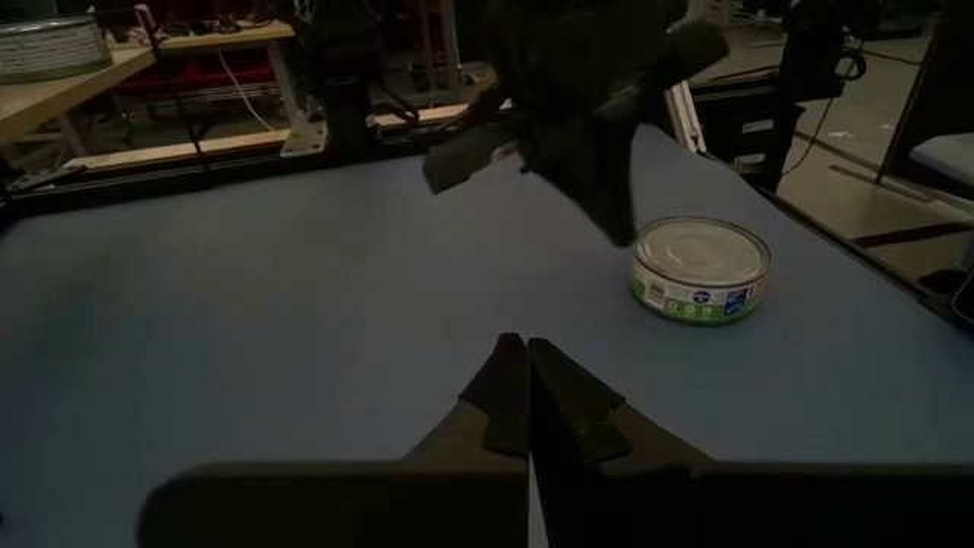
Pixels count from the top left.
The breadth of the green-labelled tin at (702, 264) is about 8 cm.
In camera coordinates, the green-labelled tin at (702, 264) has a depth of 30 cm.
